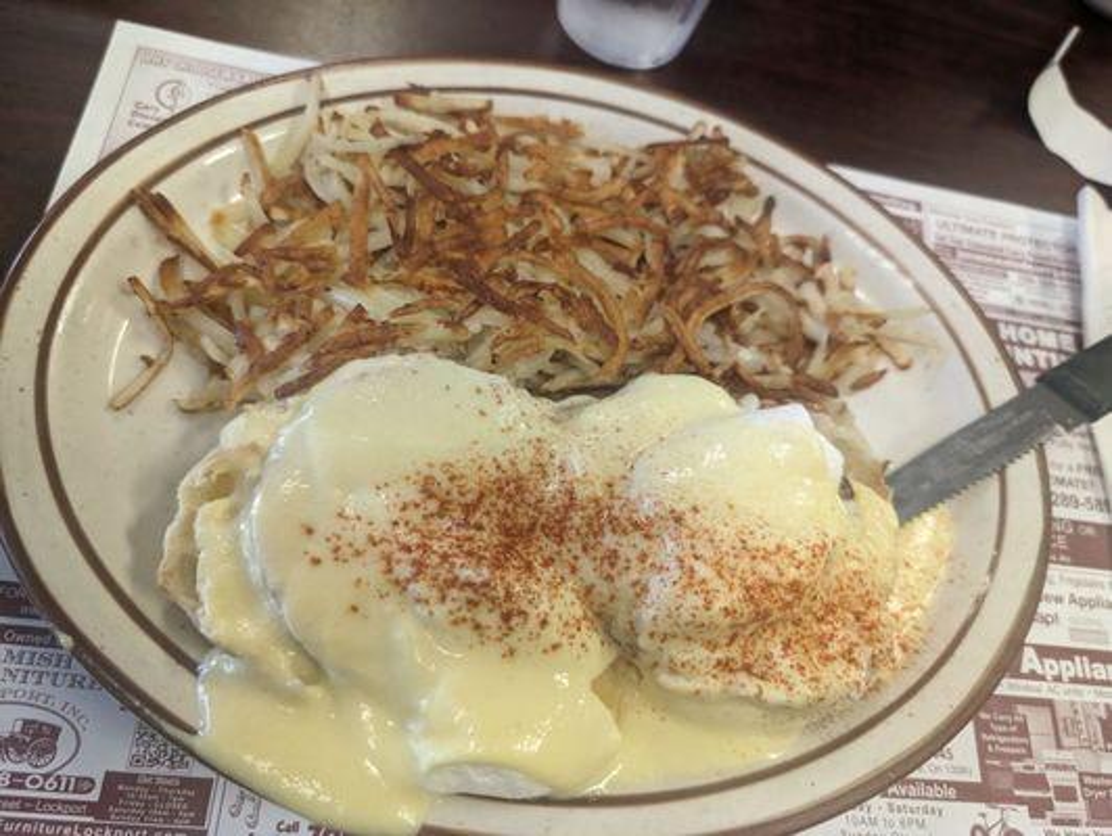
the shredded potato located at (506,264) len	8.1 in
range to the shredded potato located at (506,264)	15.6 in
